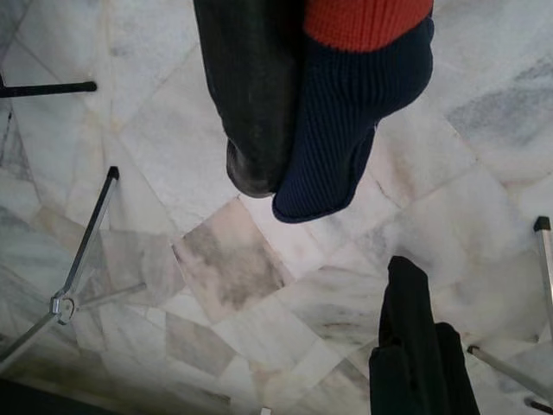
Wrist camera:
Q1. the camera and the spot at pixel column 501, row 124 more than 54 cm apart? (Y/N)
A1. Y.

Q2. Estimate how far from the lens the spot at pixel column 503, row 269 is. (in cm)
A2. 85 cm.

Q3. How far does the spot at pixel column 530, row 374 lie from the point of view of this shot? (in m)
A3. 0.98 m.

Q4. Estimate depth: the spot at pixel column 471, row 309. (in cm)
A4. 92 cm.

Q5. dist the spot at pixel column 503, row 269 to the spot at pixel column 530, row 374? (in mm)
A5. 394 mm.

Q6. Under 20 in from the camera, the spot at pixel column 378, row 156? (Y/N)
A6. N.

